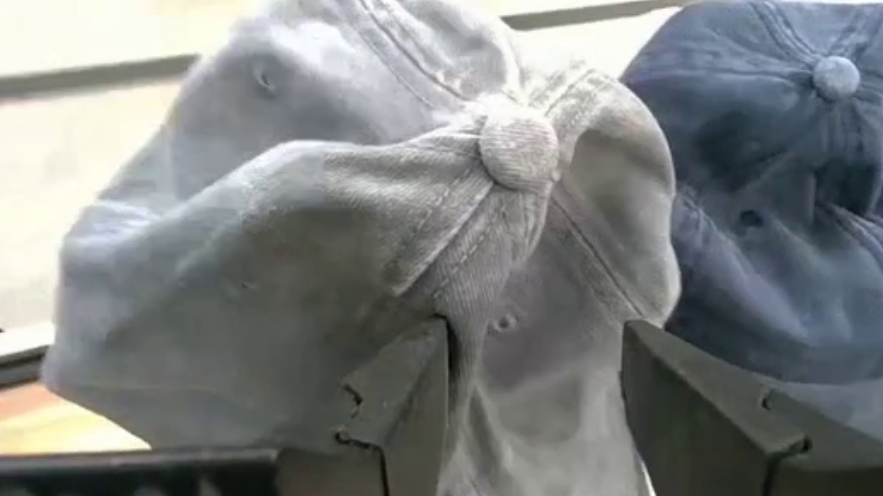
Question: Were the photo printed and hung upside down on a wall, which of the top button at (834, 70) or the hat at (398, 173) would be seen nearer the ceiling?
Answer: the hat

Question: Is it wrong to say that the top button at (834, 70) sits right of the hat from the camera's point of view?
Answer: no

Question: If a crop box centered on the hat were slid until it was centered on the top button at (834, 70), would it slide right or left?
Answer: right

